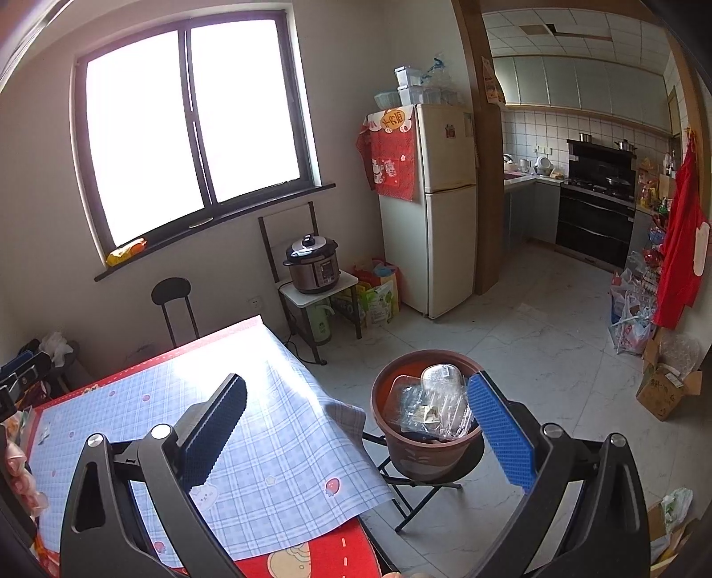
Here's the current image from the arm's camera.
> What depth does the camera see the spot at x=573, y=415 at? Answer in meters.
0.952m
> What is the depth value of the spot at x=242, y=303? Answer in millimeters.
1627mm
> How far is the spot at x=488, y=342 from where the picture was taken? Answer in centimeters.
156.0cm
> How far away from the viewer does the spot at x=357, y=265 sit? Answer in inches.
80.5in
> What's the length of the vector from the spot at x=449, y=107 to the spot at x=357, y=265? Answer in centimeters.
128.8cm
